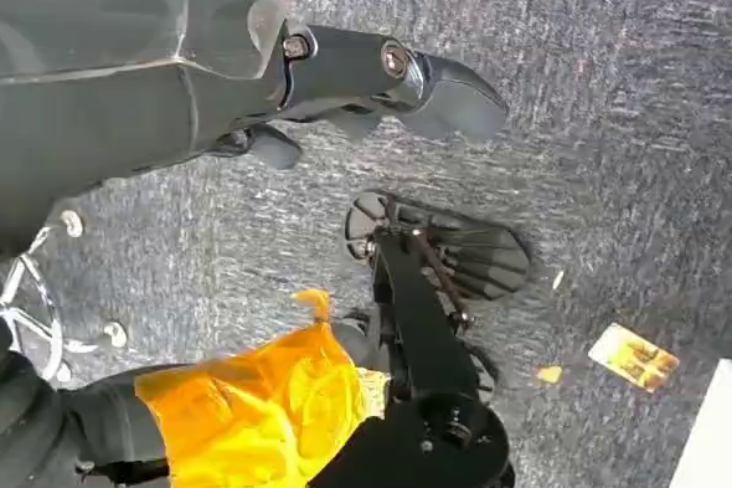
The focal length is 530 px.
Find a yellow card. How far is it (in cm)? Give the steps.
Position in the image: (633, 358)
Endpoints: (599, 338), (668, 378)
Size in pixels = √((668 - 599)² + (378 - 338)²) = 80 px
True size ≈ 9.0 cm
Depth = focal length × true size / size in pixels = 530 × 9.0 / 80 = 59.6 cm
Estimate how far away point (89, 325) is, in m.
0.983
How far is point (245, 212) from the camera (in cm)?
77.2
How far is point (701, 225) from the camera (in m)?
0.559
